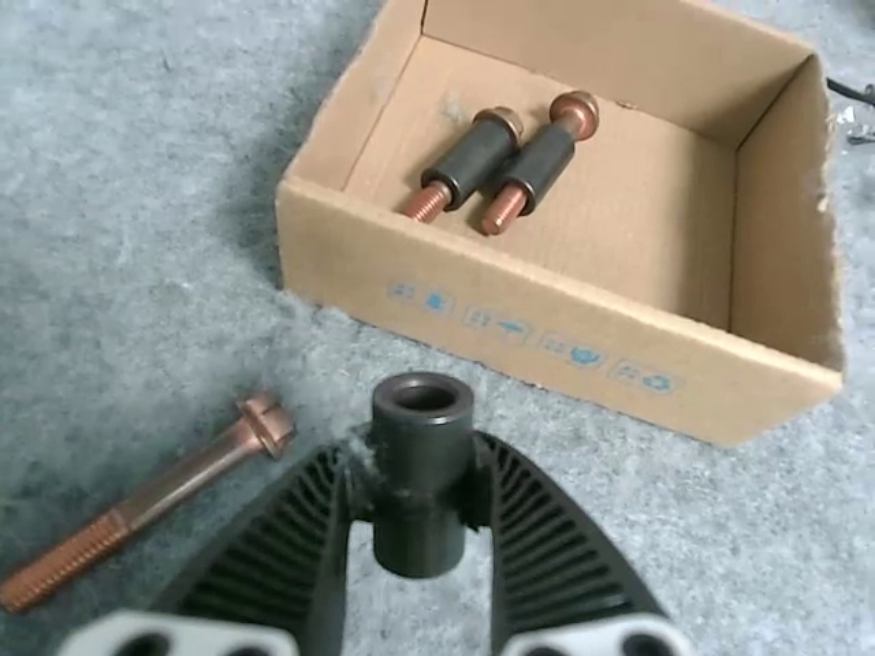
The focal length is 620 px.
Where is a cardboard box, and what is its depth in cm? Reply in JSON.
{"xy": [547, 342], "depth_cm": 17.4}
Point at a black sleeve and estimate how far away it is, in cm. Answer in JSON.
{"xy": [420, 472], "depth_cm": 10.7}
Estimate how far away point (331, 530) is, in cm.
9.5
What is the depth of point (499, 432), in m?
0.186
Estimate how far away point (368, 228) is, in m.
0.154
